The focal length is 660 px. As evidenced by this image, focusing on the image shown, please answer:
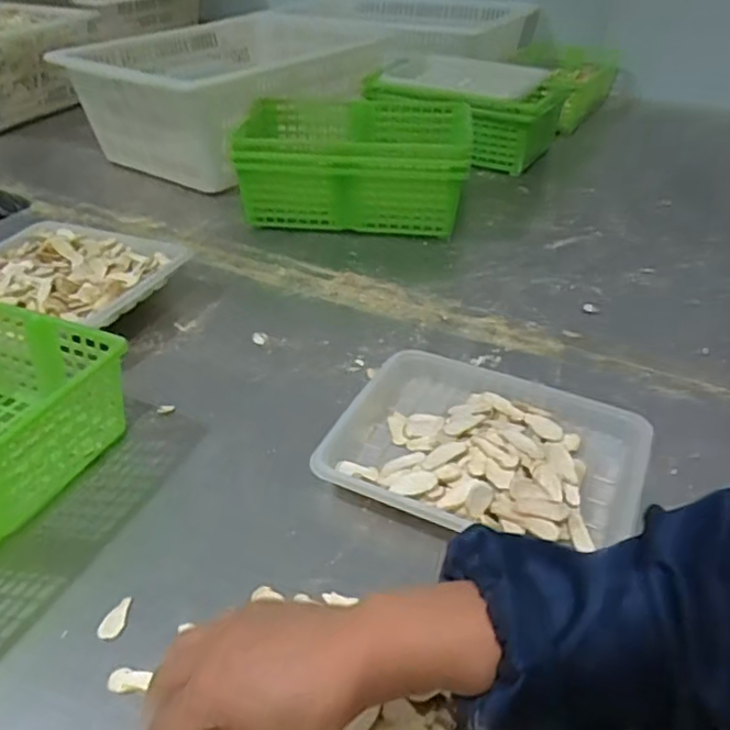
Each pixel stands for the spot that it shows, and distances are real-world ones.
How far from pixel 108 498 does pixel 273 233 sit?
22.20 inches

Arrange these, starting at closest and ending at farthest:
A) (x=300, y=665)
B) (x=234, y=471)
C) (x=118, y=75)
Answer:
(x=300, y=665)
(x=234, y=471)
(x=118, y=75)

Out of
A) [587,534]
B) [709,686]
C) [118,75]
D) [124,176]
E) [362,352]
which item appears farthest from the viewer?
[124,176]

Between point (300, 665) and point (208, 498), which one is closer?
point (300, 665)

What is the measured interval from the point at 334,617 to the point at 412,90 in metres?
1.159

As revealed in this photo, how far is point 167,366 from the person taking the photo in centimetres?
74.8

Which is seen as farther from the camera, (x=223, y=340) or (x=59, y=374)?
(x=223, y=340)

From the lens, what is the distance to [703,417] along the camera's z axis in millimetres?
675

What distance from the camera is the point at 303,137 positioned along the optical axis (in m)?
1.208

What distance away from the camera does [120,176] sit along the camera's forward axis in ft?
4.259

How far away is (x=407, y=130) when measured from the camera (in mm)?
1151

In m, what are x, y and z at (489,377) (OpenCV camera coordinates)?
(0.128, 0.013, 0.681)

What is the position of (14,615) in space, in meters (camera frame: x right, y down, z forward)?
(-0.262, 0.187, 0.486)

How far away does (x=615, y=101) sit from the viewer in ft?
5.018

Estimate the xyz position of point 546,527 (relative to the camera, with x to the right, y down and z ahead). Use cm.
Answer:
(14.4, 12.9, 52.5)

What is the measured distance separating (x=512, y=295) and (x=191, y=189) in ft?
2.105

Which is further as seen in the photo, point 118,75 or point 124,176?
point 124,176

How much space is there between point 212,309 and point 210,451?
0.269 m

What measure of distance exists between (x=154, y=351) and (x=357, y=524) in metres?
0.358

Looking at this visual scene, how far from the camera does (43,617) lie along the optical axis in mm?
486

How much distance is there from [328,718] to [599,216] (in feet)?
3.063

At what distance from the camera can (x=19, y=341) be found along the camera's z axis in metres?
0.675

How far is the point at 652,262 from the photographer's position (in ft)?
3.089
